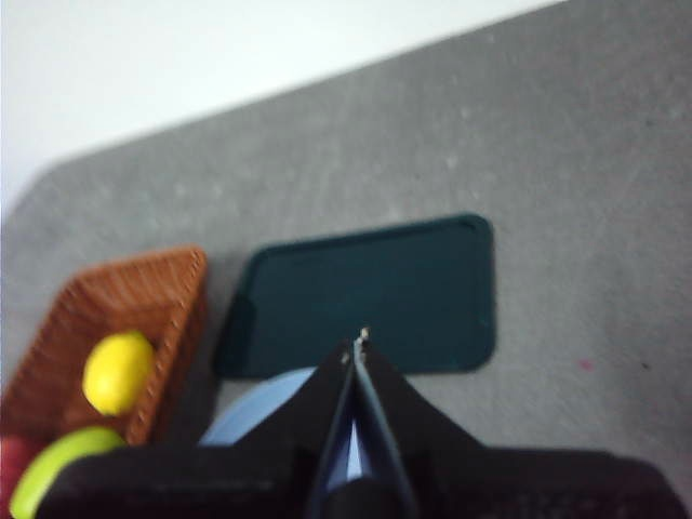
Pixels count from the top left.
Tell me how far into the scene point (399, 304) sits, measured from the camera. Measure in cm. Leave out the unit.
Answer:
43.2
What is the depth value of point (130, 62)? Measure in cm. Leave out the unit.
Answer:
77.9
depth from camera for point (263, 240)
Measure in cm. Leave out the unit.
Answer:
56.3
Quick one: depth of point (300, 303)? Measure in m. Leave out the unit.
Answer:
0.476
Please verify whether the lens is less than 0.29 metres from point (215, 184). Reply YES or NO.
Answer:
NO
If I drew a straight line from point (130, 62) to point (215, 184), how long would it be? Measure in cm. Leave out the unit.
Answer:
28.0
